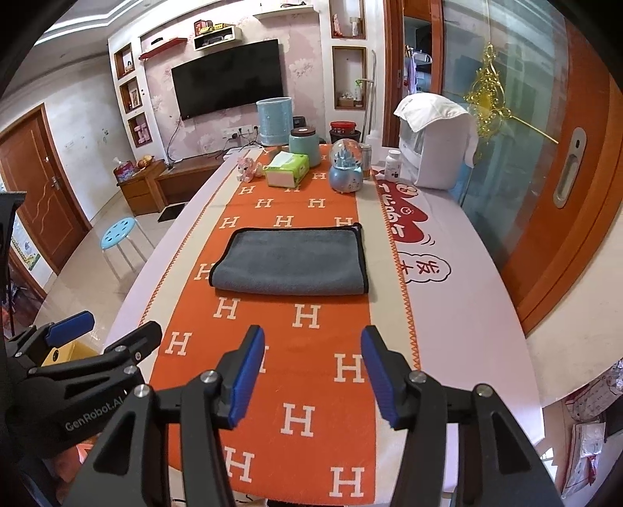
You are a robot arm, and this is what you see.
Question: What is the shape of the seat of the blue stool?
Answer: Round

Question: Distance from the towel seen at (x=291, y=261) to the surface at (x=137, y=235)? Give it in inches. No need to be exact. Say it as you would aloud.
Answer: eighty-eight inches

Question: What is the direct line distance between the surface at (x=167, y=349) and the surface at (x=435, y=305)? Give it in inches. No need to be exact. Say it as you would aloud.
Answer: twenty inches

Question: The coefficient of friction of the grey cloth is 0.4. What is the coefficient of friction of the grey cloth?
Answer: 0.4

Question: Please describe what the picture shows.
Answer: The picture shows a robotic gripper with blue-tipped fingers facing a folded grey cloth on a table with an orange, letter-patterned runner, in a living room with household items in the background.

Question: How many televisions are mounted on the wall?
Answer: There is one television on the wall.

